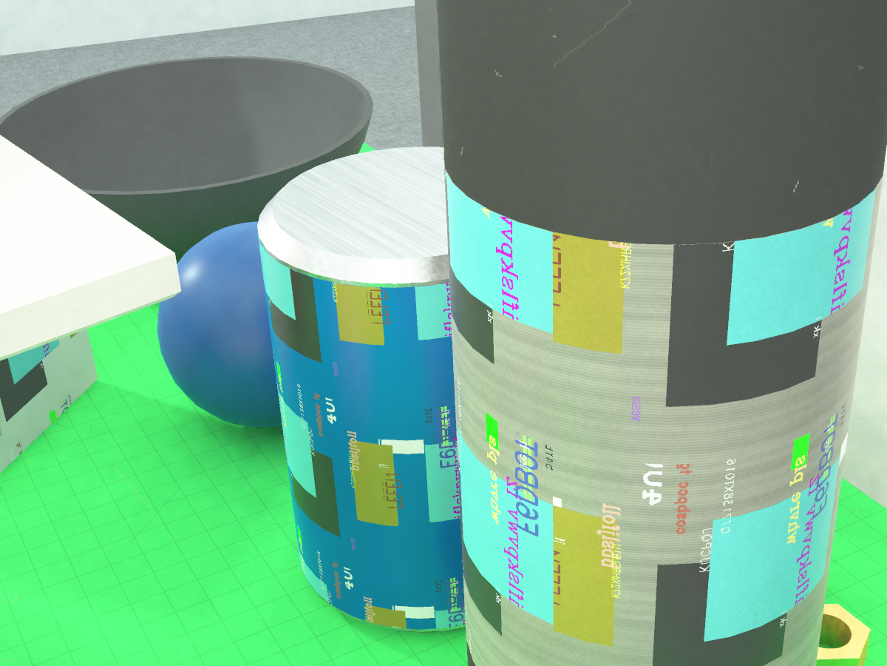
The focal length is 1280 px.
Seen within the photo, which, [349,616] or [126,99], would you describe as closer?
[349,616]

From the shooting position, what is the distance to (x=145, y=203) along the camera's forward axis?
1.537 feet

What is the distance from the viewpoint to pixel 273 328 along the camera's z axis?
12.32 inches

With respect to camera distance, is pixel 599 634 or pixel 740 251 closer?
pixel 740 251

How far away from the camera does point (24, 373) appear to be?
16.28 inches

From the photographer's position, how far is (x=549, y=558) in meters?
0.232

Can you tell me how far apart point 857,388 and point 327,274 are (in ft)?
1.574

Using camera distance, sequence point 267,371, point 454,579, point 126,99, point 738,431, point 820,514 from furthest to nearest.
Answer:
point 126,99, point 267,371, point 454,579, point 820,514, point 738,431

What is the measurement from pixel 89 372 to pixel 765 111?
0.319 m

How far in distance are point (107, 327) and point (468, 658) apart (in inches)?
10.18

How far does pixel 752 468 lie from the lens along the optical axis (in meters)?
0.217

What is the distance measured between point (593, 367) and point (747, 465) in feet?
0.107

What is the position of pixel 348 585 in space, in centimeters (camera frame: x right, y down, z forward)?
(-2.5, 6.5, 33.2)

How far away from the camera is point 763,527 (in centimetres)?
22.5

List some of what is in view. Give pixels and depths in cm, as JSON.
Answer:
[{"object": "bowl", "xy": [192, 138], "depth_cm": 60.1}]

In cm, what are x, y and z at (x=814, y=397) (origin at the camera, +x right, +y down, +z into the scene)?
(6.3, 1.1, 21.7)

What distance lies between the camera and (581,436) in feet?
0.707

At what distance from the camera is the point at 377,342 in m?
0.290
